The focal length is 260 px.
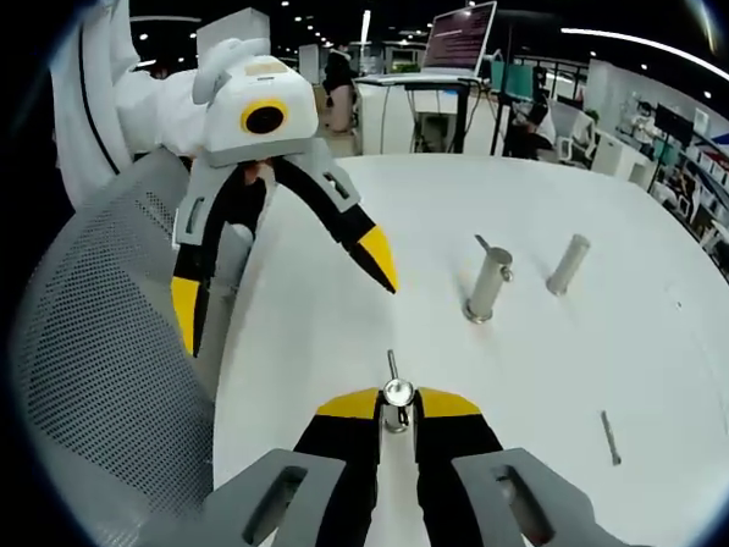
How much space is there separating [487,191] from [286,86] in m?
0.355

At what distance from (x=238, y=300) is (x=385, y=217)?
0.197 meters

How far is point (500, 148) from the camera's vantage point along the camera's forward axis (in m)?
1.740

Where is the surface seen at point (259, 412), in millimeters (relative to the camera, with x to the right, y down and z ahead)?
(-77, 98, 155)

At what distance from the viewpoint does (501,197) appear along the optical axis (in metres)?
0.354

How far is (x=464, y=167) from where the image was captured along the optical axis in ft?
1.447

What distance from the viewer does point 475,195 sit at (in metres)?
0.356

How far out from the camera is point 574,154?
1.988m

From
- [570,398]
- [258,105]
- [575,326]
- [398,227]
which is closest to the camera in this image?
[258,105]

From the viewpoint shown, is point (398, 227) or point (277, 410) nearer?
point (277, 410)

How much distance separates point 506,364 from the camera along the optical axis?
16.7cm

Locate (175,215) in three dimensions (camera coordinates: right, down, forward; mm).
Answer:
(-192, -58, 205)

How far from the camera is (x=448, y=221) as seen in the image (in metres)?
0.307

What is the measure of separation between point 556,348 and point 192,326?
27.2 centimetres

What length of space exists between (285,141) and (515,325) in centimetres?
22.8

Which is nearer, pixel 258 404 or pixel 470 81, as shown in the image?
pixel 258 404

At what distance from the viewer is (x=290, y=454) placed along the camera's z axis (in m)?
0.055

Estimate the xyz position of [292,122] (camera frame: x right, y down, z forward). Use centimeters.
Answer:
(-4.5, -9.1, 13.4)

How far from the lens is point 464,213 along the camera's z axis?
0.320 m

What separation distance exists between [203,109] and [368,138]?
203.8 cm

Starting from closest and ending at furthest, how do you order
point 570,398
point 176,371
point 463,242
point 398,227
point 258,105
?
1. point 258,105
2. point 570,398
3. point 176,371
4. point 463,242
5. point 398,227

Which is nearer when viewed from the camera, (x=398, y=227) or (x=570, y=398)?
(x=570, y=398)

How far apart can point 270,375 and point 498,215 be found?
32.9cm
